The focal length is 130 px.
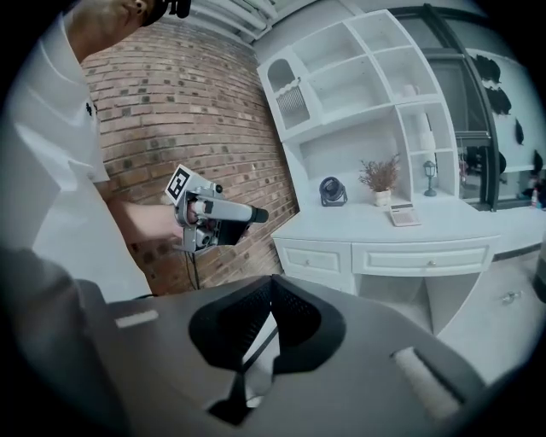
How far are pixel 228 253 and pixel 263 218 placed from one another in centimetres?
52.7

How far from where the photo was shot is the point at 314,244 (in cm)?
55.1

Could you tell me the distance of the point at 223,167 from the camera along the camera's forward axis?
25.08 inches

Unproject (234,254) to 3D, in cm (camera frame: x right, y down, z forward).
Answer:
(-21.6, 21.0, 66.3)

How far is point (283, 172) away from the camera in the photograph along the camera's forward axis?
1066 mm

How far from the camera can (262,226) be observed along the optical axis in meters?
0.84

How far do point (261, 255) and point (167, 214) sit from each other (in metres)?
0.67

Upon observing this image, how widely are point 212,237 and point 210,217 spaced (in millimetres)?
61

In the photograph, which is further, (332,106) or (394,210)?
(332,106)

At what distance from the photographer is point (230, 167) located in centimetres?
67.4

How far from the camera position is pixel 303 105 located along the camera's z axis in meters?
0.66

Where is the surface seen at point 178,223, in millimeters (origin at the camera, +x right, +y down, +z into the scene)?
(-175, 13, 204)

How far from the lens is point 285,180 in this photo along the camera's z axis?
1079 millimetres

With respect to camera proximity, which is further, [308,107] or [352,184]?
[352,184]

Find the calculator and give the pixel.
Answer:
(403, 215)

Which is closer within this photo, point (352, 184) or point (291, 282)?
point (291, 282)

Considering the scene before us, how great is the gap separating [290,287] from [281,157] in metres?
1.12

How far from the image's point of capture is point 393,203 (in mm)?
556
